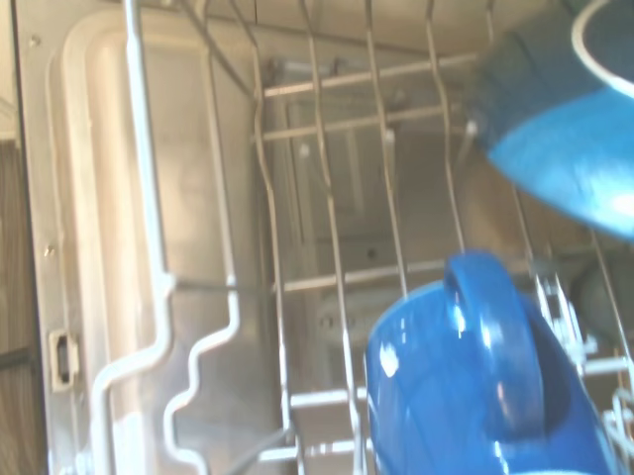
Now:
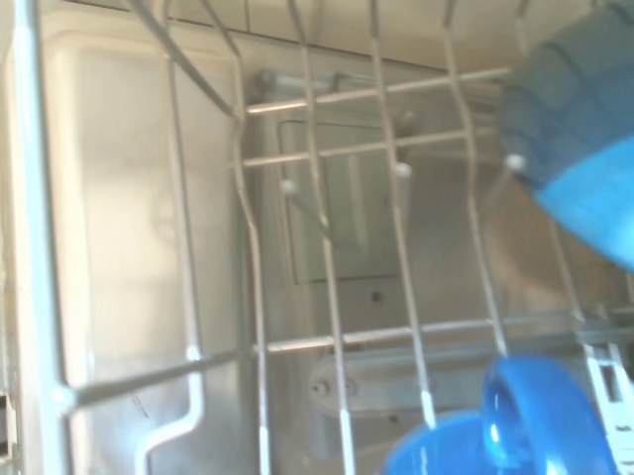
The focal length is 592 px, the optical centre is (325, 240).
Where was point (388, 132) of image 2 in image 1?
[380, 108]
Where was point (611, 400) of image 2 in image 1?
[553, 318]
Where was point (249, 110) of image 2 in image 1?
[265, 92]
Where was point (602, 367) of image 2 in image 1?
[548, 296]
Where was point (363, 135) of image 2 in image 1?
[359, 114]
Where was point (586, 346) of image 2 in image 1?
[537, 279]
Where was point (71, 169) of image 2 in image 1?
[117, 144]
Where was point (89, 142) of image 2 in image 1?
[130, 121]
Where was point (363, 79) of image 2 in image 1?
[358, 65]
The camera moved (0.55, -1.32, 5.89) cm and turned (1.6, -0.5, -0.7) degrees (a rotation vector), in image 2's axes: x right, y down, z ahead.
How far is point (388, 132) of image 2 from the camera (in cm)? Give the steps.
Same point in image 1: (380, 108)
Lens distortion: small
Corrected for the turn = (380, 108) rotated by (-1.6, 0.5, 0.7) degrees = (386, 126)
Shift in y = 126 - 132 = -6 px, too small to triangulate
Estimated depth ≈ 24.6 cm
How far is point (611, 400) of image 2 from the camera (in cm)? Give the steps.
Same point in image 1: (553, 318)
Lens distortion: small
Corrected for the turn = (553, 318) rotated by (-1.6, 0.5, 0.7) degrees = (559, 338)
Shift in y = 338 - 400 = -62 px
Pixels from centre = 338 - 240 = 98 px
Depth = (focal length · move down - pixels from centre · move ahead) / shift = (592 · (-1.32) - 98 · 5.89) / (-62) = (-781.44 - 577.22) / (-62) = -1358.66 / (-62) = 21.9 cm
